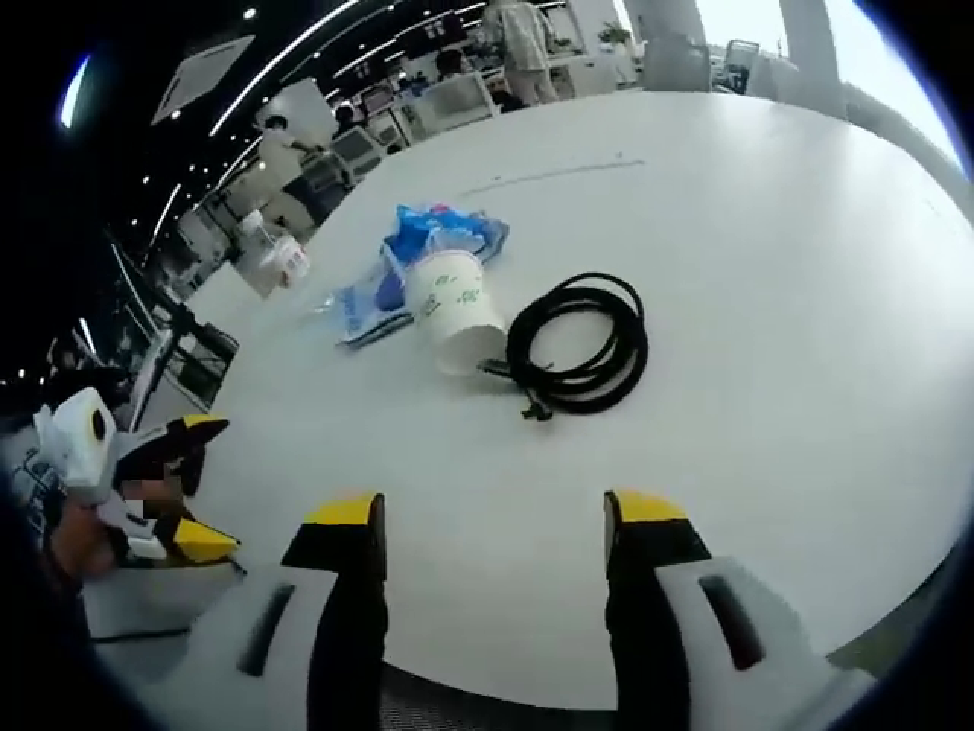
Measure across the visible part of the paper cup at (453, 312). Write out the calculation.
Real size ≈ 5.4 cm
Opposite edges: (419, 326), (488, 299)
Apparent size = √((488 − 419)² + (326 − 299)²) = 74 px
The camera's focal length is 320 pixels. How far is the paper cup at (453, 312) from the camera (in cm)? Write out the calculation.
Depth = focal length × real size ÷ apparent size = 320 × 5.4 ÷ 74 = 23.4 cm
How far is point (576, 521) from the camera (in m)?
0.161
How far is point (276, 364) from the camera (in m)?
0.384
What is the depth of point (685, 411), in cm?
17.1
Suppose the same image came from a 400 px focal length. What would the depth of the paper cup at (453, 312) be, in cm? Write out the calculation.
Depth = focal length × real size ÷ apparent size = 400 × 5.4 ÷ 74 = 29.2 cm
